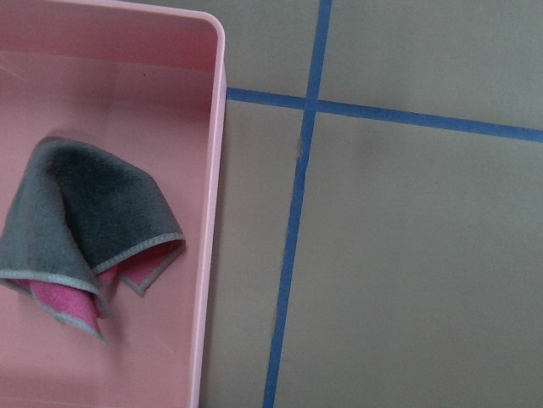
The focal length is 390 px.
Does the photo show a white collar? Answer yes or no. No
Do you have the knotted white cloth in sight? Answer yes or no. No
